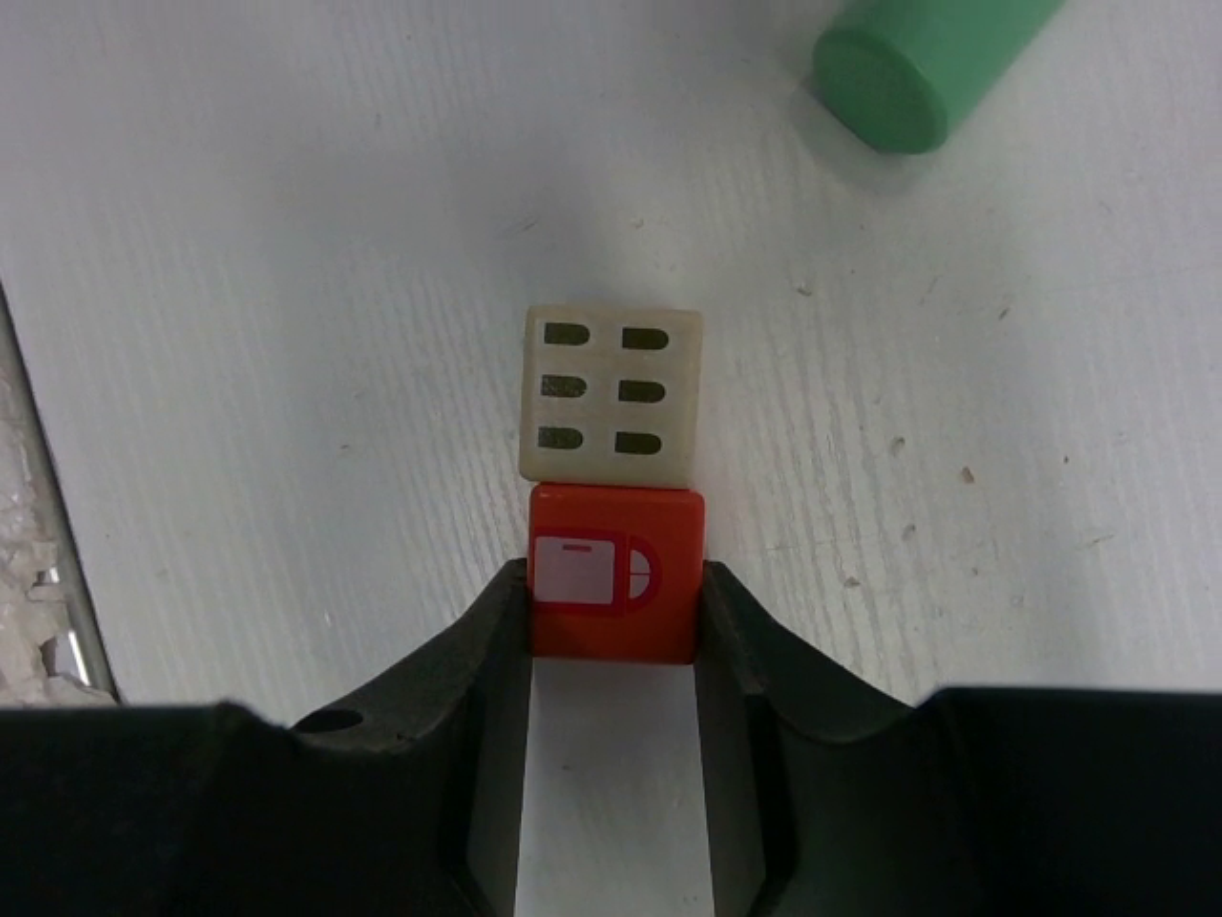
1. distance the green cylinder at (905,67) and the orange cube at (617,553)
Roughly 91 millimetres
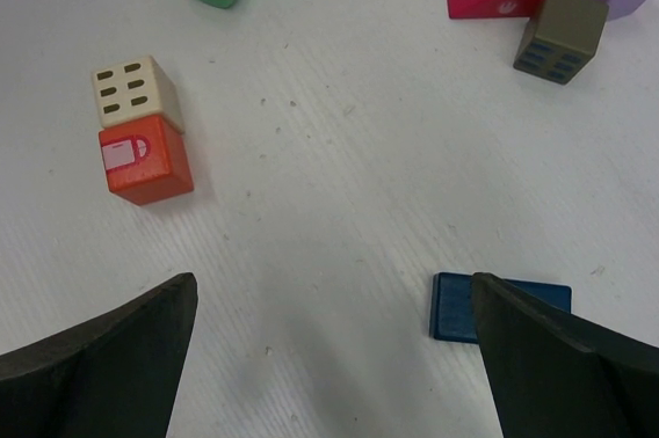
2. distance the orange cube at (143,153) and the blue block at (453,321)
Roughly 153 millimetres
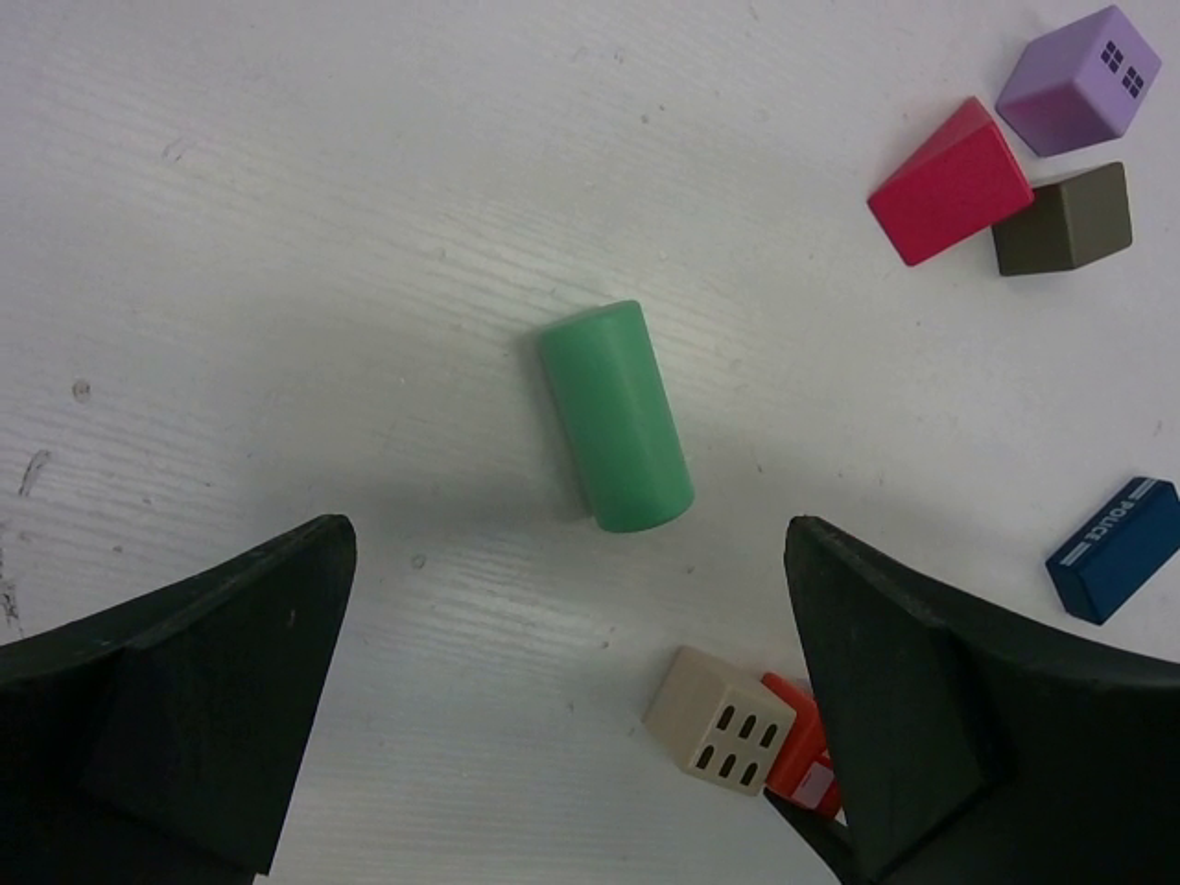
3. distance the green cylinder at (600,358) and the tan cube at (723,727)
Roughly 112 millimetres
